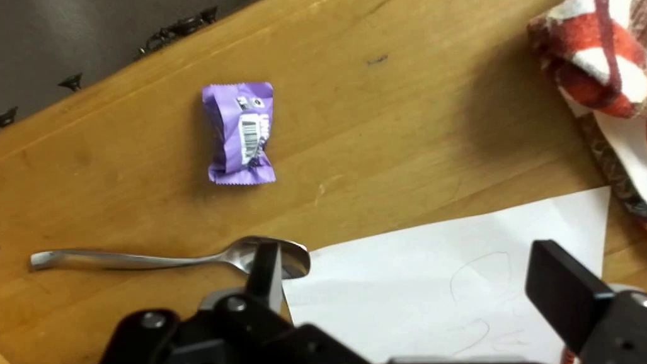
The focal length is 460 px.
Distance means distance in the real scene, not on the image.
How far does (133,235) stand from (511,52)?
305 millimetres

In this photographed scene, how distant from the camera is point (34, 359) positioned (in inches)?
15.25

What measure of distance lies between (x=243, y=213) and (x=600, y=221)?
297 mm

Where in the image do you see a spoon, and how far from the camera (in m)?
(122, 261), 0.350 m

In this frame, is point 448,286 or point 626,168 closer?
point 626,168

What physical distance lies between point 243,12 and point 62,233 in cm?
21.1

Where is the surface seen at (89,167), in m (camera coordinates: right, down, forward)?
(-0.165, -0.010, 0.325)

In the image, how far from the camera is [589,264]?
411mm

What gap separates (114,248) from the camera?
13.88 inches

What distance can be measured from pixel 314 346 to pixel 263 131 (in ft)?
0.76

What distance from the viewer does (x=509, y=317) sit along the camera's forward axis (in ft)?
1.40

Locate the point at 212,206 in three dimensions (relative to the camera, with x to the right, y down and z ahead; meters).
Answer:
(-0.083, 0.019, 0.346)

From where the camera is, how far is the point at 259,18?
0.30 metres

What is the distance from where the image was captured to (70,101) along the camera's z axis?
0.31 meters

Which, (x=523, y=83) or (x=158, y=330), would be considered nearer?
(x=158, y=330)

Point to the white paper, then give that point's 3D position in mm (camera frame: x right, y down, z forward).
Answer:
[393,284], at (60, 89, 396)

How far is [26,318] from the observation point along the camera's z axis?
370mm

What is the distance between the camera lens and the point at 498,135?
34.8 cm

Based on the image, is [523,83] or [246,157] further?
[523,83]
